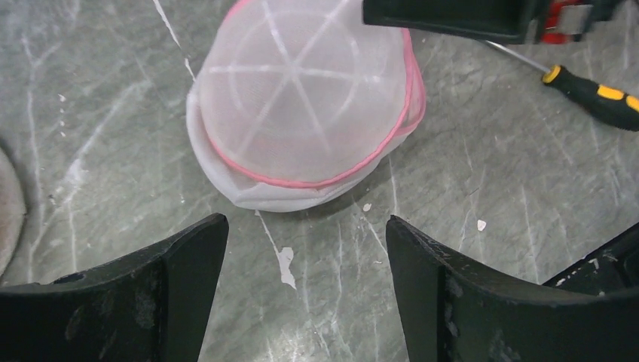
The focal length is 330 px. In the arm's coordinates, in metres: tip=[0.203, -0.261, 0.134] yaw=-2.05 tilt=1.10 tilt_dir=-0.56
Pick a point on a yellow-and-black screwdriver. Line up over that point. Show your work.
Yellow-and-black screwdriver: at (609, 103)
Where the gripper would land: (286, 233)
Error right in the image ≈ 0.294 m
Error up in the image ≈ 0.124 m
Image right, in the arm's axes = (cos(yaw), sin(yaw)) = (cos(-2.05), sin(-2.05)) = (-0.461, -0.887)
Image up, in the arm's axes = (-sin(yaw), cos(yaw)) = (0.887, -0.461)
Move = error right · image right + error up · image up = 0.294 · (-0.461, -0.887) + 0.124 · (0.887, -0.461) = (-0.026, -0.318) m
Goal = tip + move = (0.203, -0.261) + (-0.026, -0.318) = (0.177, -0.579) m
Length of the move = √((-0.026)² + (-0.318)²) = 0.319 m
Already lined up (within 0.02 m)? 0.319 ≥ 0.02, so no
